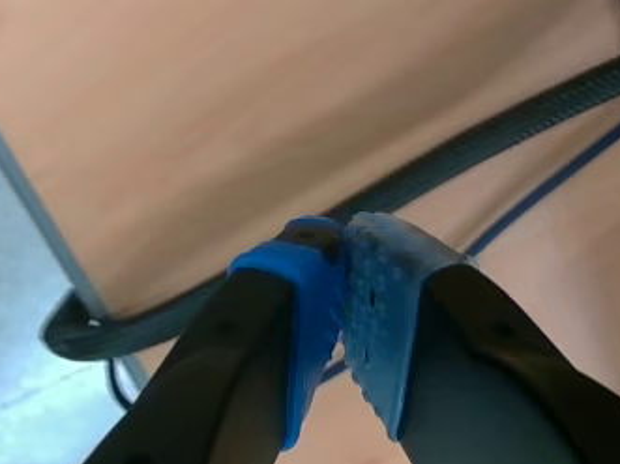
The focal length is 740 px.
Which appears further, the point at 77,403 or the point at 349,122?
the point at 77,403

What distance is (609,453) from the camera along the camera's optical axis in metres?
0.071

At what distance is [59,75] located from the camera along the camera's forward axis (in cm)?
26.8

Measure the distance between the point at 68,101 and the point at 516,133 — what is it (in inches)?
6.48

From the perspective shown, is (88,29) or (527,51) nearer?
(88,29)

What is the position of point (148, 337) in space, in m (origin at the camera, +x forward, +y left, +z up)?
(0.285, 0.063, -0.041)

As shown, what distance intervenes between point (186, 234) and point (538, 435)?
0.231 meters

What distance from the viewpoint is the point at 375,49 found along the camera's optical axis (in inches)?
11.04

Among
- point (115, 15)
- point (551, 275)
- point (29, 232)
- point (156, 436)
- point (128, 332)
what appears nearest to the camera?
point (156, 436)

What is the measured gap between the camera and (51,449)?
1191mm

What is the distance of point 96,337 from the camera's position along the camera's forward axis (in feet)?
0.969

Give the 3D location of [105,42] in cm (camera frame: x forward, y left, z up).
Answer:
(26.6, 7.5, 7.0)

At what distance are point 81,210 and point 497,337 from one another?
0.226 metres

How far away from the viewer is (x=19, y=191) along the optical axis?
28.2cm

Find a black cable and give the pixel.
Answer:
(514, 133)

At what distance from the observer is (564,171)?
1.007 ft

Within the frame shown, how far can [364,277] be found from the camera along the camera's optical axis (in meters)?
0.123

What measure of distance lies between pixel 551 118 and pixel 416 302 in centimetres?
18.1
